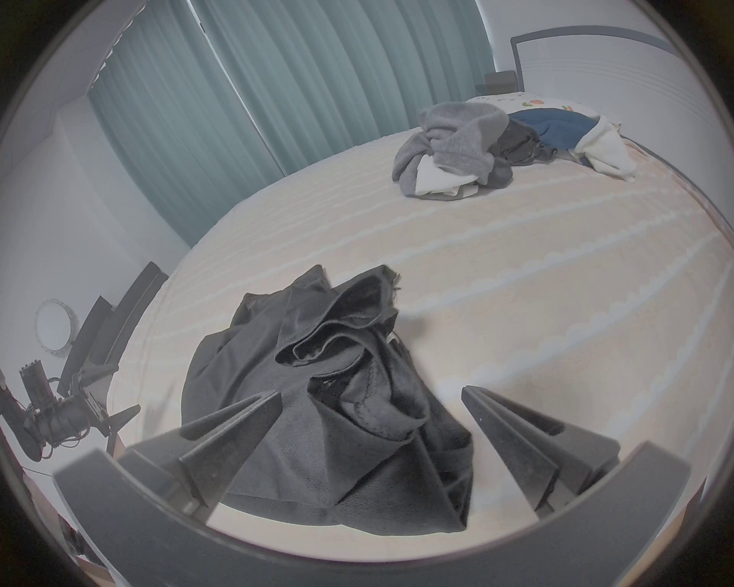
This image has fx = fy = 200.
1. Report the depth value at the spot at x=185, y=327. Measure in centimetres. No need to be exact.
approx. 33 cm
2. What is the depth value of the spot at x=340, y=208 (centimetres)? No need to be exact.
approx. 38 cm
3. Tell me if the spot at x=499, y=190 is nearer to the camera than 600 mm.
yes
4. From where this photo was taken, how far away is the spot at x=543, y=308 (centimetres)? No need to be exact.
approx. 13 cm
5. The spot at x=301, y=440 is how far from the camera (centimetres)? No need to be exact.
approx. 11 cm
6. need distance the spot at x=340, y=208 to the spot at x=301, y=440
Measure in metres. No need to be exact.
approx. 0.38 m
